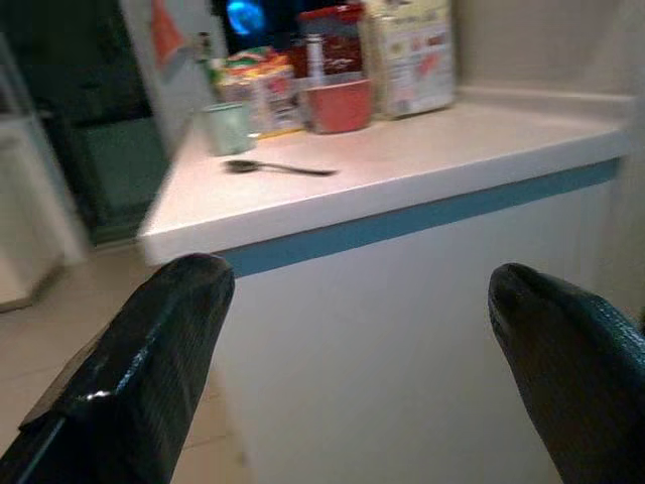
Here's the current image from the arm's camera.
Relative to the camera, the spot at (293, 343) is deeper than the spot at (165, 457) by 430 millimeters.
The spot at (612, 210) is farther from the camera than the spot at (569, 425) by 470 millimeters.
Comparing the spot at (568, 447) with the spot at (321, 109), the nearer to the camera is the spot at (568, 447).
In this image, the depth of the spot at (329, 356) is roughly 522 millimeters.
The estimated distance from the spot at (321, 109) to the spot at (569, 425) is 676 millimeters.
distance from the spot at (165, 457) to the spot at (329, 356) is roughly 467 millimeters
